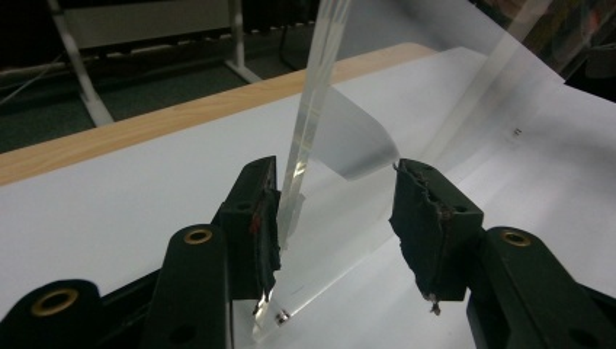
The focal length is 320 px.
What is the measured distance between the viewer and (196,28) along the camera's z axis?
5.491 ft

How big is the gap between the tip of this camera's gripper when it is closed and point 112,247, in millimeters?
168

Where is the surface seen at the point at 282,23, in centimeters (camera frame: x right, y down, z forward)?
(-19.0, -111.9, 233.4)

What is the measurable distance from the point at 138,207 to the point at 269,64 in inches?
73.66

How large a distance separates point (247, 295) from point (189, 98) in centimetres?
169.3

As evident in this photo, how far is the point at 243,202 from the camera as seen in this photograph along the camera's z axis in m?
0.08

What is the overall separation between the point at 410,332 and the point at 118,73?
2009 millimetres

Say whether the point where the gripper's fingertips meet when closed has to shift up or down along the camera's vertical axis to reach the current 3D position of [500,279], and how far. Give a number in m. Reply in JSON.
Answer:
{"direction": "down", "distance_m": 0.018}

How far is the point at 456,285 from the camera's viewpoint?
3.08 inches

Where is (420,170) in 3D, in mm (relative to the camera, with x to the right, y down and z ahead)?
(34, -1, 96)

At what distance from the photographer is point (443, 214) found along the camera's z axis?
75 millimetres

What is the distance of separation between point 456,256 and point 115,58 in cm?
214.7

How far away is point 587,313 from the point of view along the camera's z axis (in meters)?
0.05

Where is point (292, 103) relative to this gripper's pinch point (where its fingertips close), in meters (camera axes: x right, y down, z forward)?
(-0.027, -0.082, 0.247)

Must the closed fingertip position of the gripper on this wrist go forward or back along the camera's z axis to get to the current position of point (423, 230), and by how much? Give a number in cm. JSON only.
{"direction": "back", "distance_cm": 2.8}

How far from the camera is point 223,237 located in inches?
2.83

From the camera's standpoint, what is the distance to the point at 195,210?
230mm

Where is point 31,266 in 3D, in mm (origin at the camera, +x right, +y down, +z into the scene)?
(-165, 55, 187)

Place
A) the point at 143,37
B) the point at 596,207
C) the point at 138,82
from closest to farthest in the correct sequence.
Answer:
the point at 596,207, the point at 143,37, the point at 138,82

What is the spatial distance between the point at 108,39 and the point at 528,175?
1690mm

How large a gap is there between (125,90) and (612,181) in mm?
1842

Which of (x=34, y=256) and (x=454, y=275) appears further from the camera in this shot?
(x=34, y=256)

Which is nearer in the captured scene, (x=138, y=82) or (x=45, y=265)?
(x=45, y=265)

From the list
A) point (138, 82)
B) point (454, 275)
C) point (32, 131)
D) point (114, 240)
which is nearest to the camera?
point (454, 275)

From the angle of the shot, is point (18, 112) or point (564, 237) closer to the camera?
point (564, 237)

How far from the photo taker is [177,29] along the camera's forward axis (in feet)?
5.30

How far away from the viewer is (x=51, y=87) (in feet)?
5.04
